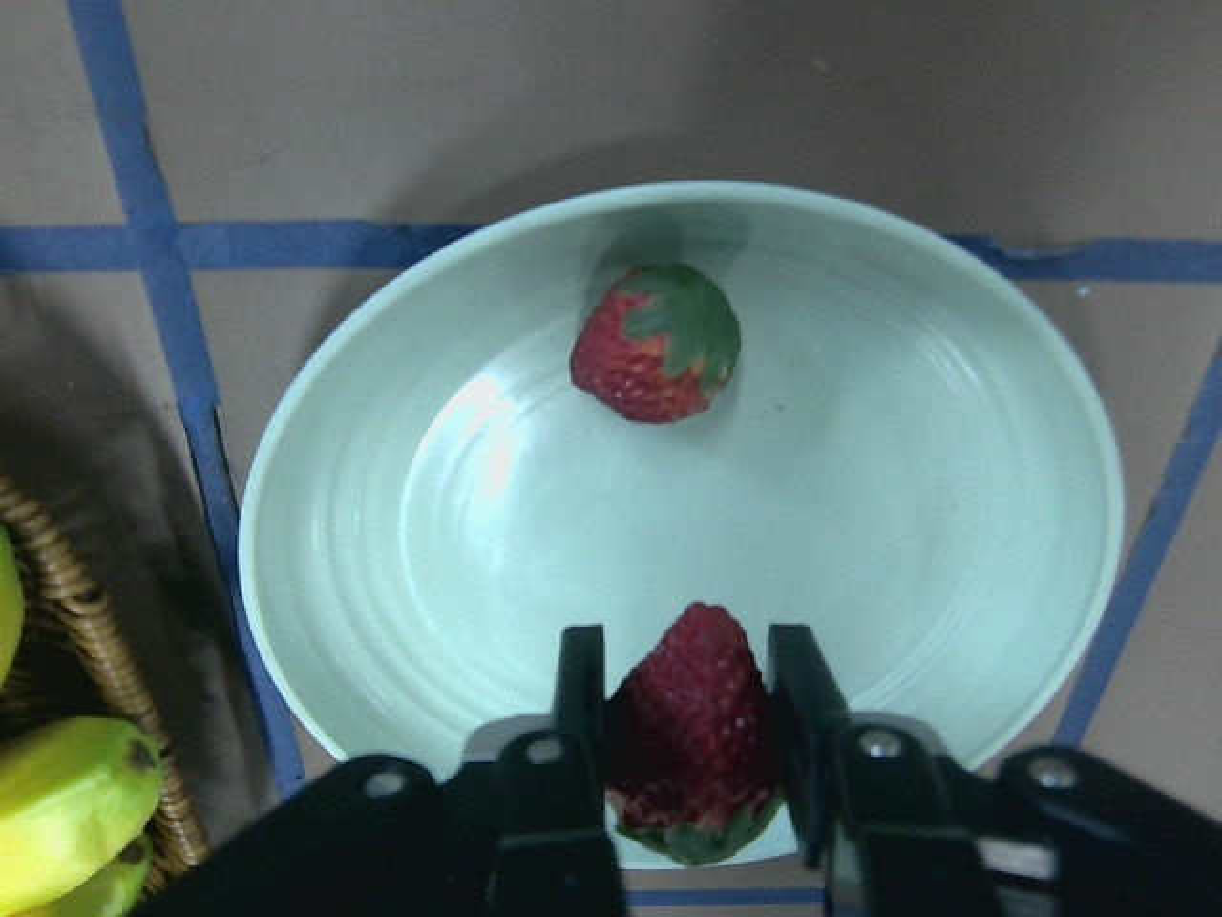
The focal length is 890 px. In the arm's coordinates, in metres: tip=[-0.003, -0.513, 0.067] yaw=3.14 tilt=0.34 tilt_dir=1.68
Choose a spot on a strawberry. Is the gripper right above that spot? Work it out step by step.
Strawberry: at (655, 352)
Spot straight below the gripper: (690, 672)
Offset right in the picture: about -0.004 m
Offset up in the picture: about 0.048 m
Picture right, in the arm's axes = (cos(yaw), sin(yaw)) = (cos(3.14), sin(3.14)) = (-1.000, 0.002)
Picture up, in the arm's axes = (-sin(yaw), cos(yaw)) = (-0.002, -1.000)
Move = offset right * picture right + offset up * picture up = -0.004 * (-1.000, 0.002) + 0.048 * (-0.002, -1.000) = (0.004, -0.048) m
Goal = tip + move = (-0.003, -0.513) + (0.004, -0.048) = (0.001, -0.561) m
Length of the move = sqrt(0.004^2 + (-0.048)^2) = 0.048 m
Lined up (within 0.02 m)? 0.048 >= 0.02, so no
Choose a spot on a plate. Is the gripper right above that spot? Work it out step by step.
Plate: at (898, 486)
Spot straight below the gripper: (690, 672)
Offset right in the picture: about 0.055 m
Offset up in the picture: about -0.001 m
Picture right, in the arm's axes = (cos(yaw), sin(yaw)) = (cos(3.14), sin(3.14)) = (-1.000, 0.002)
Picture up, in the arm's axes = (-sin(yaw), cos(yaw)) = (-0.002, -1.000)
Move = offset right * picture right + offset up * picture up = 0.055 * (-1.000, 0.002) + (-0.001) * (-0.002, -1.000) = (-0.055, 0.001) m
Goal = tip + move = (-0.003, -0.513) + (-0.055, 0.001) = (-0.058, -0.512) m
Length of the move = sqrt((-0.055)^2 + 0.001^2) = 0.055 m
Lined up (within 0.02 m)? 0.055 >= 0.02, so no
